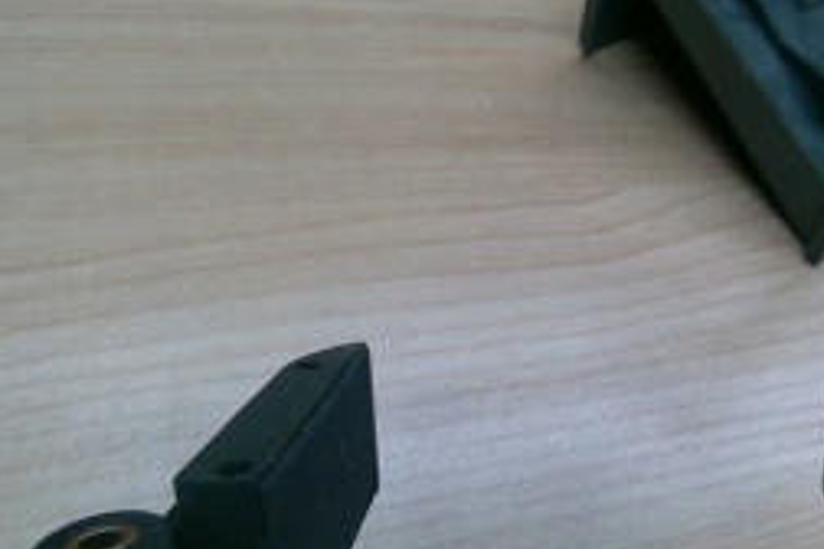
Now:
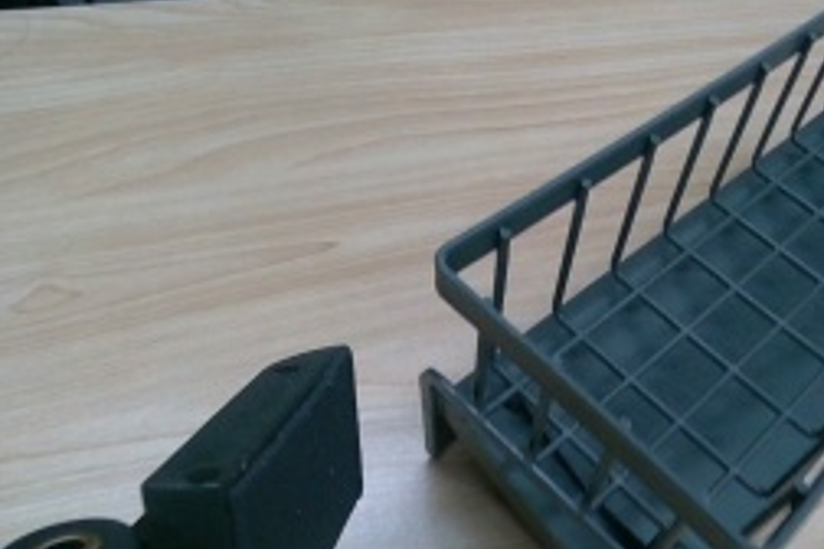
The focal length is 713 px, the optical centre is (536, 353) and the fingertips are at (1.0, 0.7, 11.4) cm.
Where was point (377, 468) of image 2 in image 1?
[511, 56]
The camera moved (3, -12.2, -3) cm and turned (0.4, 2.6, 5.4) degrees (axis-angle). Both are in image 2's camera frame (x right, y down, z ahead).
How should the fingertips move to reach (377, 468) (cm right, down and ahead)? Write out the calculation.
Match in image 1: (511, 56)
Lens distortion: small
With the camera's turn undone = (511, 56) rotated by (-0.4, -2.6, -5.4) degrees = (451, 66)
Shift in y = 66 - 468 = -402 px
Pixels from centre = 66 - 353 = -287 px
Depth = (focal length * move down - pixels from centre * move ahead) / shift = (713 * (-12.2) - (-287) * (-3)) / (-402) = (-8698.6 - 861) / (-402) = -9559.6 / (-402) = 23.8 cm
Right of the camera = (x - centre x) * depth / focal length = (377 - 536) * 23.8 / 713 = -5.3 cm
Down from the camera = (y - centre y) * depth / focal length = (468 - 353) * 23.8 / 713 = 3.8 cm
Offset = (right, down, depth) - fingertips = (-5.3, 3.8, 23.8) - (1.0, 0.7, 11.4) = (-6.3, 3.1, 12.4) cm
Is that point where the fingertips would close? no
